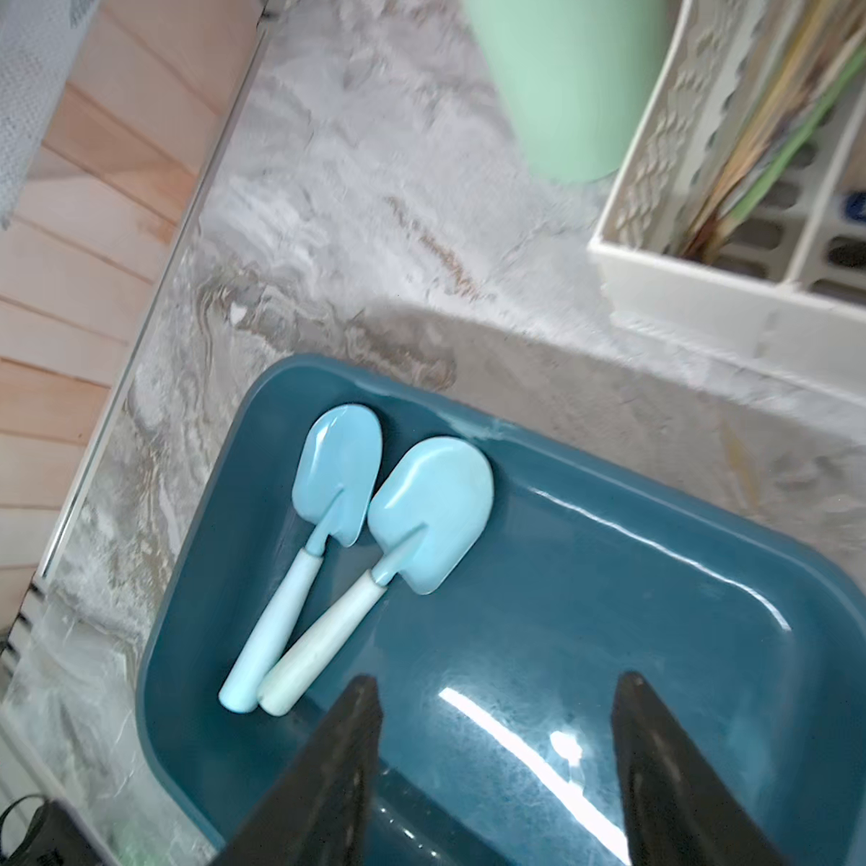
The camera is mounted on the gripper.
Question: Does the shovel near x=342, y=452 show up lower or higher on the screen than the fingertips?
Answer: Higher.

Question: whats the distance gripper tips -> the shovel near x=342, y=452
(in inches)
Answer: About 10.4 in.

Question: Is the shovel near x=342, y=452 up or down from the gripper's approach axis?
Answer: Down.

